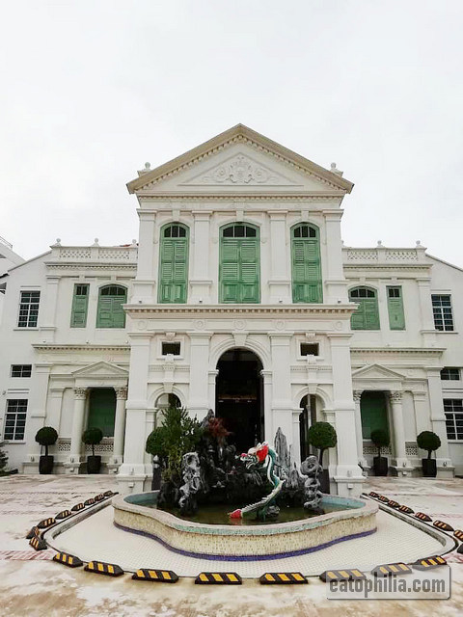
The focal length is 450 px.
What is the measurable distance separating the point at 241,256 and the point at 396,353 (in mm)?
9863

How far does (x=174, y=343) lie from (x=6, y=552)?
8.56 m

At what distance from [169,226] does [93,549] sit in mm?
11587

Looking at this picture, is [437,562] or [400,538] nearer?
[437,562]

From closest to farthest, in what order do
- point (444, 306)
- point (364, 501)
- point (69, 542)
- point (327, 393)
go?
1. point (69, 542)
2. point (364, 501)
3. point (327, 393)
4. point (444, 306)

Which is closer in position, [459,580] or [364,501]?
[459,580]

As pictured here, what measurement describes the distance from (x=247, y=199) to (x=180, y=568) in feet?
42.6

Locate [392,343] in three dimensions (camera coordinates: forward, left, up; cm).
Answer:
(2188, -784, -172)

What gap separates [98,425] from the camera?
72.0 ft

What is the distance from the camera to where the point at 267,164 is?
688 inches

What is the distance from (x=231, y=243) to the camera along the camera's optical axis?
666 inches

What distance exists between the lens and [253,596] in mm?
6219

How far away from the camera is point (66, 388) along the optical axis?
71.4ft

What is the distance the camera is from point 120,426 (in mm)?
20797

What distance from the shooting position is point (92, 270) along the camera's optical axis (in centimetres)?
2322

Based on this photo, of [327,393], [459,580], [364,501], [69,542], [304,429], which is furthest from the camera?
[304,429]

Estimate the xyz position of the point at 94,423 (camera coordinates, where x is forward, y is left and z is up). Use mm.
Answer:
(22000, 6745, -5657)

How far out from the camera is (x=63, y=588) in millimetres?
6387

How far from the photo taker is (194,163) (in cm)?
1745

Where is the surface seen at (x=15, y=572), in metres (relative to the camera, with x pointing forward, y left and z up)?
(7.11, 3.42, -4.18)

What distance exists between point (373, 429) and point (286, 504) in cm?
1163

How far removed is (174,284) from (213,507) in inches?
321

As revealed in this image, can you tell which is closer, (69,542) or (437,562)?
(437,562)
